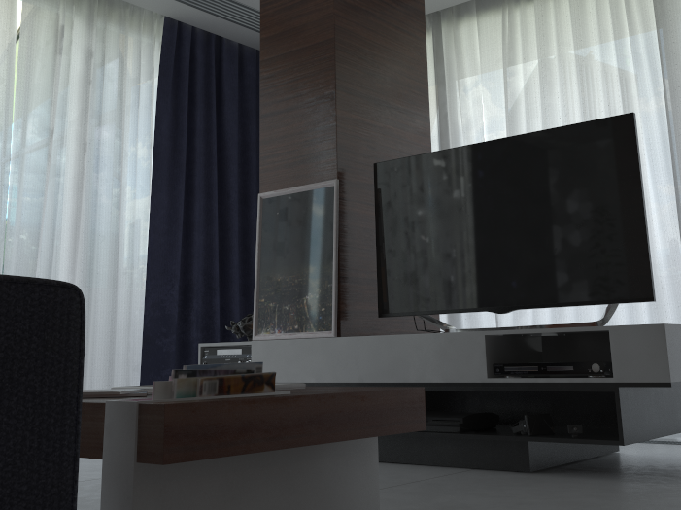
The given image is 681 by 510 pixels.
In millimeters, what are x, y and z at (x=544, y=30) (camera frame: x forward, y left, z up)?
(4916, -1199, 1310)

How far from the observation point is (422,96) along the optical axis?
4518 mm

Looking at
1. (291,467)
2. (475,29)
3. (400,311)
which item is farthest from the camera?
(475,29)

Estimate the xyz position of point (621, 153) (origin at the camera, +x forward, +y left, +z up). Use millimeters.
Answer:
(3207, -1056, 382)

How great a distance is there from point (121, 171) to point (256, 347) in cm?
157

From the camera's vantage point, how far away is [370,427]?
197cm

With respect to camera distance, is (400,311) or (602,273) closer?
(602,273)

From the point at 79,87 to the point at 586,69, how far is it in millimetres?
2886

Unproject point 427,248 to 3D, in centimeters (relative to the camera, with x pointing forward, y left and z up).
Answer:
(373, -38, 3)

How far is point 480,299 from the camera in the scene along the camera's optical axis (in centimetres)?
355

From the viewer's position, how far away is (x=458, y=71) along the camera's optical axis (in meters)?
5.27

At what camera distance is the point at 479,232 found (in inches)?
141

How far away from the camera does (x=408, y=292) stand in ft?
12.4

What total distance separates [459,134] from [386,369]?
85.4 inches

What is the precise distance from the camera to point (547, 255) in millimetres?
3376

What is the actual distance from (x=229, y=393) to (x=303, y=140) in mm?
2424

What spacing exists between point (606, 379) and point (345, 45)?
6.46ft

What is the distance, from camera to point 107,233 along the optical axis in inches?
194

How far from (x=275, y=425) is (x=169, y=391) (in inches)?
8.7

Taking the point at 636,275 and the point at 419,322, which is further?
the point at 419,322

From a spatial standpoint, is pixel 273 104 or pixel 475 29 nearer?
pixel 273 104

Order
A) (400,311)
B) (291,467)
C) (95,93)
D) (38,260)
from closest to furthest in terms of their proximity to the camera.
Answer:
(291,467) < (400,311) < (38,260) < (95,93)

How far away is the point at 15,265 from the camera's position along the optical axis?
14.8ft
